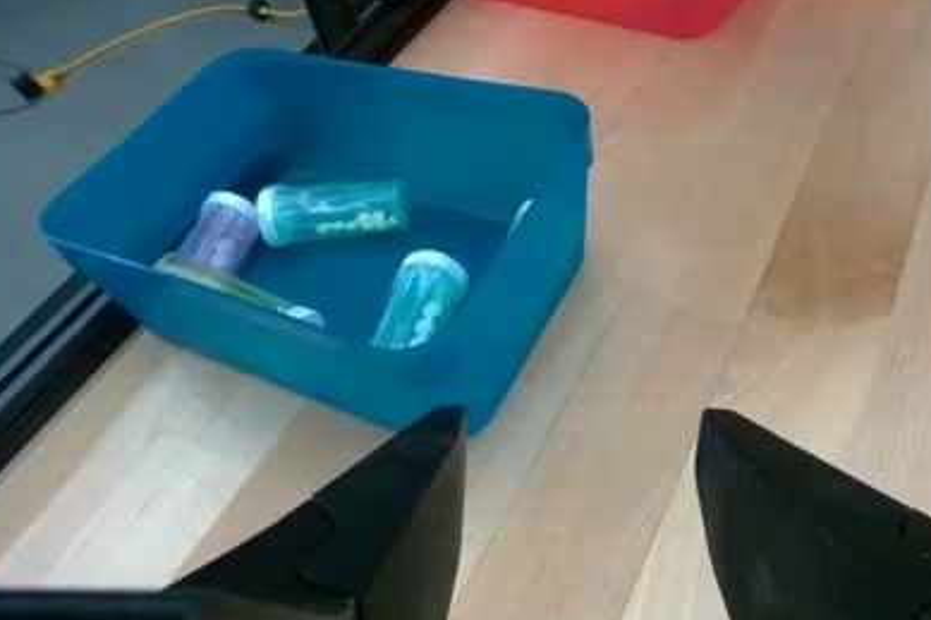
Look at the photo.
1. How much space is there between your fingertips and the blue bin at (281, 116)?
30.3 centimetres.
